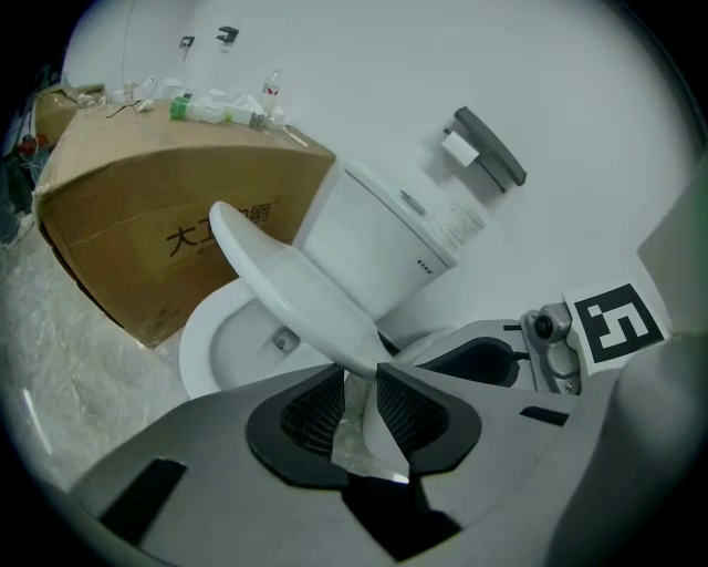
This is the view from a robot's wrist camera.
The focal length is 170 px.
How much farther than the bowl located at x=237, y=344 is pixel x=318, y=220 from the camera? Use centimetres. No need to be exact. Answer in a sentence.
The extra depth of pixel x=318, y=220 over the bowl located at x=237, y=344 is 16 cm.
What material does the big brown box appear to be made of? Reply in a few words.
Corrugated cardboard
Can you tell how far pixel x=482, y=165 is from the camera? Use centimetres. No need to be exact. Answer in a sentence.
Measured from the camera, pixel x=482, y=165 is 39 cm away.
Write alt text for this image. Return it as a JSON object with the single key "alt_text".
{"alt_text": "Fisheye view from a gripper holding the partly raised lid of a white toilet, with a large cardboard box alongside"}
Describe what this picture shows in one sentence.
A wide-angle gripper camera looks toward a white toilet with its lid partly raised, standing against a white wall beside a large cardboard box with bottles and other clutter on top.
